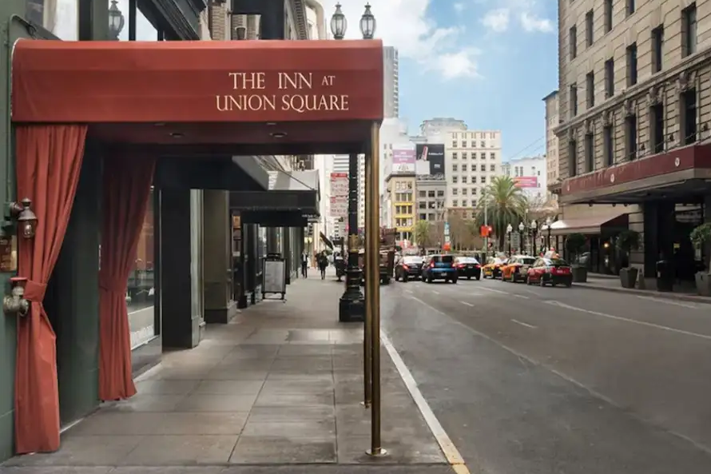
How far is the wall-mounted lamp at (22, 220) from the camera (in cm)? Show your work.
Opposite edges: (26, 197), (26, 238)
Physical size ~ 35.2 cm
Size in pixels = 238 - 197 = 41 px
Focal length ~ 760 px
Distance from the camera = focal length * physical size / size in pixels = 760 * 35.2 / 41 = 652.5 cm
